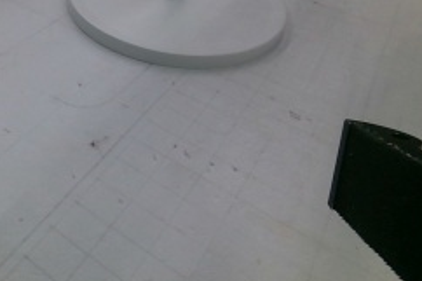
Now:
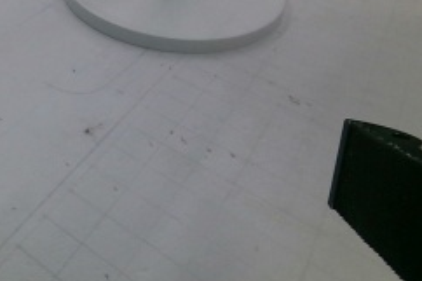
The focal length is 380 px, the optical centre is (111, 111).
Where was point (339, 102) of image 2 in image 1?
[338, 117]
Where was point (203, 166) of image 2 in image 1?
[206, 180]
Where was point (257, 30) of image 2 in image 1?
[258, 46]
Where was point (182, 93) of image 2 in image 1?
[185, 107]
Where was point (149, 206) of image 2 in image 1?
[153, 219]
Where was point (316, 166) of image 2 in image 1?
[317, 181]
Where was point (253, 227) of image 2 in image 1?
[255, 240]
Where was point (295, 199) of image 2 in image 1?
[296, 213]
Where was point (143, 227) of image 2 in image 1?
[148, 239]
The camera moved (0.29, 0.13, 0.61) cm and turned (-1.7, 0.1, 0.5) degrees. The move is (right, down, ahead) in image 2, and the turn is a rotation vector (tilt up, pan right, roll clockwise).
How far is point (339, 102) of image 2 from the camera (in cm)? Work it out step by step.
Match in image 1: (338, 117)
Lens distortion: small
Corrected for the turn = (338, 117) rotated by (1.7, -0.1, -0.5) degrees = (337, 104)
Parallax in x = 337 - 339 = -2 px, too small to triangulate
Depth by eye ≈ 26.7 cm
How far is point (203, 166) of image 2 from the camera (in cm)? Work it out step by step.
Match in image 1: (206, 180)
Lens distortion: small
Corrected for the turn = (206, 180) rotated by (1.7, -0.1, -0.5) degrees = (205, 168)
Parallax in x = 205 - 203 = 2 px, too small to triangulate
Depth by eye ≈ 22.2 cm
